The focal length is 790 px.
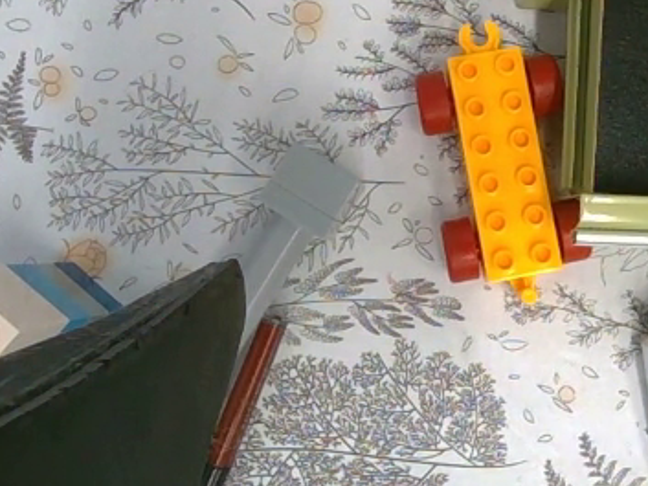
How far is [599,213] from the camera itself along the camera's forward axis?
27.0 cm

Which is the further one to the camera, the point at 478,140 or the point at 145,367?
the point at 478,140

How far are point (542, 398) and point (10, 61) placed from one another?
0.279 m

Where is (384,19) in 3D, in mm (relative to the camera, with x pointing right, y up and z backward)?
(28, 101, -353)

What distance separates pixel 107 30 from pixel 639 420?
11.59 inches

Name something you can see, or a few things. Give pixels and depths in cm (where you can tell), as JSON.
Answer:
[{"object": "orange toy car", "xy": [503, 164], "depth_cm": 31.6}, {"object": "red-brown pencil", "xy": [239, 395]}]

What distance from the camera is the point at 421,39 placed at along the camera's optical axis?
351 mm

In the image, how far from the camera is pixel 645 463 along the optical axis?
0.336 metres

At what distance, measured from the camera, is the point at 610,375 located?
338 mm

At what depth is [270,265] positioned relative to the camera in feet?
1.102

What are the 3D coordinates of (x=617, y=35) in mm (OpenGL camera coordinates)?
(127, 90, -321)

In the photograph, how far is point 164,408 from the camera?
121 millimetres

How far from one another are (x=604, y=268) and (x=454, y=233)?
0.074 metres

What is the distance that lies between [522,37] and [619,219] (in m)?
0.114

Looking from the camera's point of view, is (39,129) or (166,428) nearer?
(166,428)

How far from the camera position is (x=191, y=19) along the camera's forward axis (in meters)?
0.364

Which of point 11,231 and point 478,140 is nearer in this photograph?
point 478,140

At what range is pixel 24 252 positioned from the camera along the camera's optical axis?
0.372 metres
